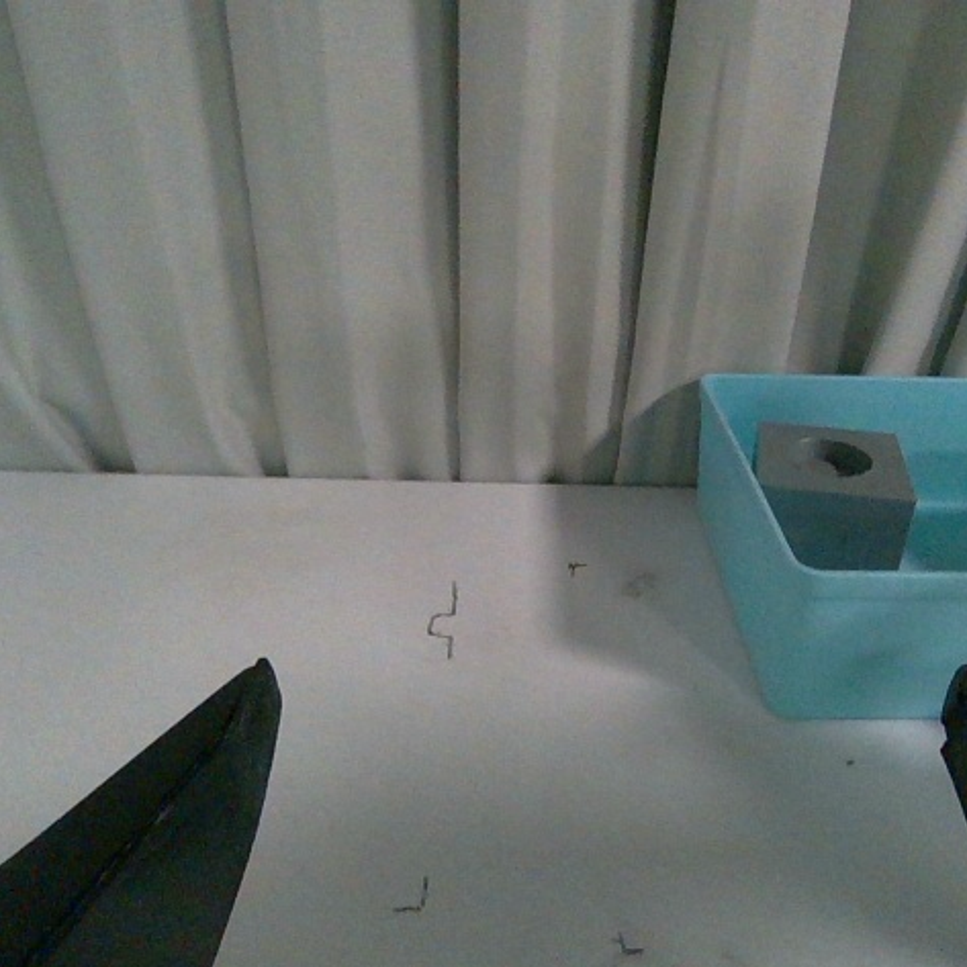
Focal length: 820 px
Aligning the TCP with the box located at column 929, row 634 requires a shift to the right.
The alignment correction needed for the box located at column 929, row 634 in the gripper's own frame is 189 millimeters to the right and 183 millimeters down.
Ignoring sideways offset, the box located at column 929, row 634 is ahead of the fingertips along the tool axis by 231 millimeters.
